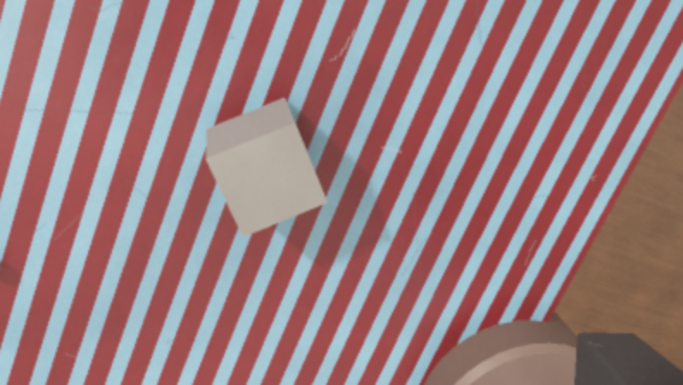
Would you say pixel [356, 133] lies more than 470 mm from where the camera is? No
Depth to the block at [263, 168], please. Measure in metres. Roughly 0.209 m
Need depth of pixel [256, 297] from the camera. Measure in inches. Roughly 10.4 in
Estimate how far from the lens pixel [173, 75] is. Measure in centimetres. Roughly 22.2 cm
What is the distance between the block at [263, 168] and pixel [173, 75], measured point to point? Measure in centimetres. Roughly 4.9 cm
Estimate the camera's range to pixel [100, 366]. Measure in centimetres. Roughly 26.4 cm
